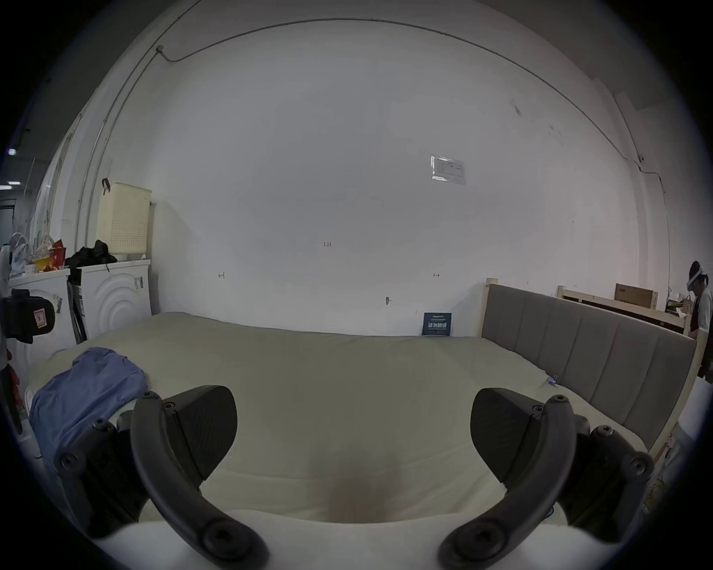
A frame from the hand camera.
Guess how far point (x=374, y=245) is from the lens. About 113 cm
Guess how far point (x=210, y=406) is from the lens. About 6 cm
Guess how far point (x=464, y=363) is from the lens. About 74 cm
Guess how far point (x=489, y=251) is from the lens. About 122 cm
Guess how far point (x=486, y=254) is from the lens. About 122 cm
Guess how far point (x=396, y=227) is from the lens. About 114 cm
